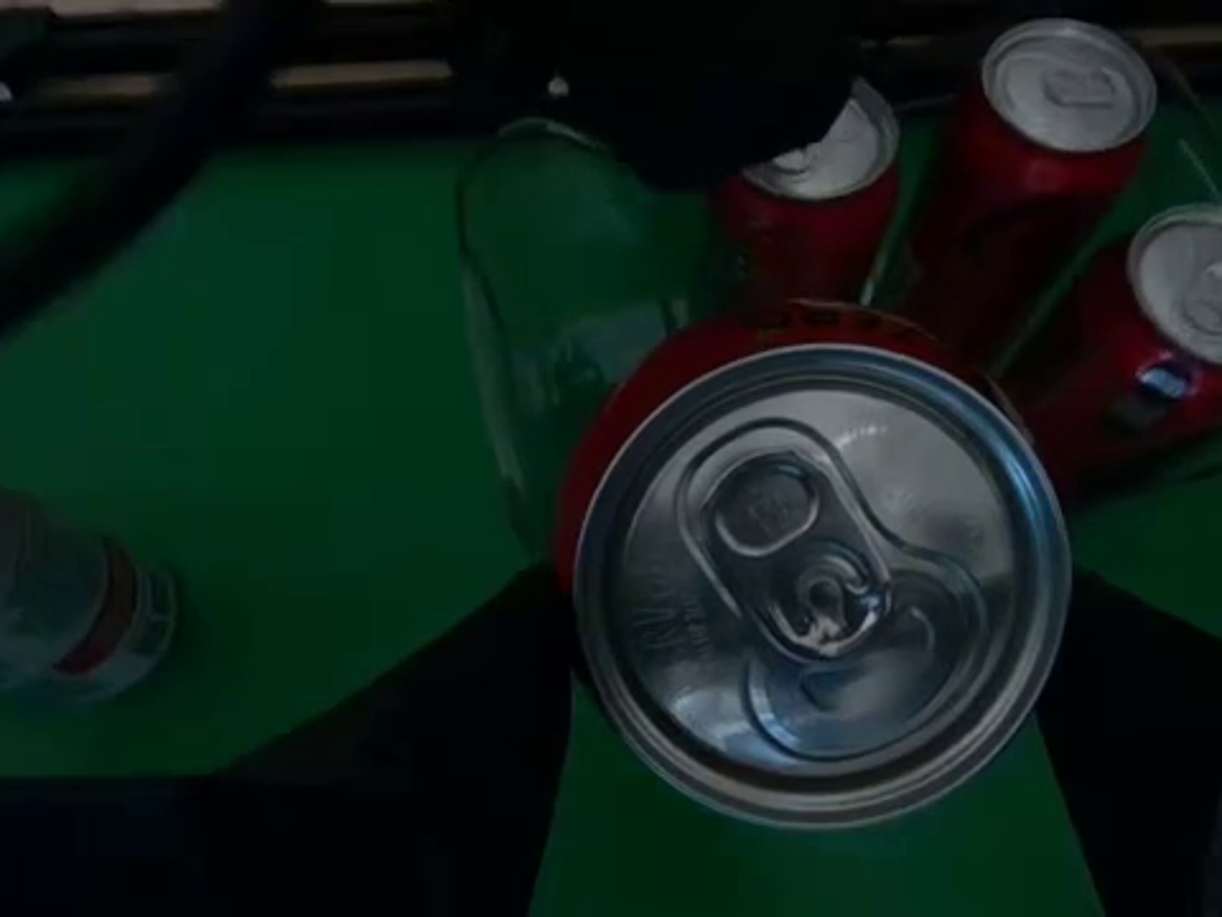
How wide does the binned can near column 813, row 556 measure?
2 inches
What's the depth of the binned can near column 813, row 556 in this frame?
4 inches
